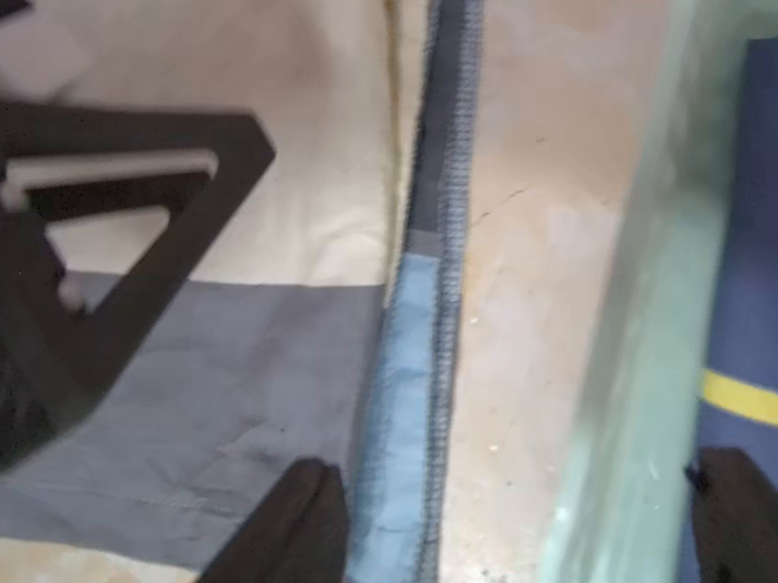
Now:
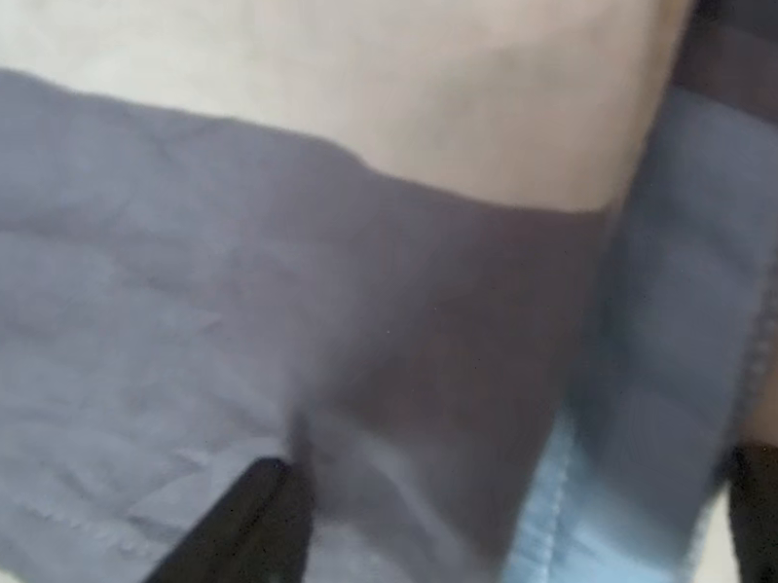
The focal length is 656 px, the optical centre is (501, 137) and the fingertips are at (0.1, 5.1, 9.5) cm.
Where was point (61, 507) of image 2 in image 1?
[155, 493]
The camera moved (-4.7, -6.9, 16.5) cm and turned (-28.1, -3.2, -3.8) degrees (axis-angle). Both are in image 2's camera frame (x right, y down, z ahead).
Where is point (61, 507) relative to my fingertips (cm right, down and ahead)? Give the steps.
In image 1: (155, 493)
Lens distortion: small
Corrected for the turn = (155, 493) rotated by (28.1, 3.2, 3.8) degrees = (227, 119)
Parallax in y = 119 - 507 = -388 px
Pixels from centre = 119 - 137 = -18 px
Depth = (focal length * move down - pixels from centre * move ahead) / parallax = (656 * (-6.9) - (-18) * 16.5) / (-388) = (-4526.4 - (-297)) / (-388) = -4229.4 / (-388) = 10.9 cm
Right of the camera: about -7.3 cm
Down from the camera: about 5.8 cm
Offset = (right, down, depth) - fingertips = (-7.3, 5.8, 10.9) - (0.1, 5.1, 9.5) = (-7.4, 0.7, 1.4) cm
Between the fingers? no
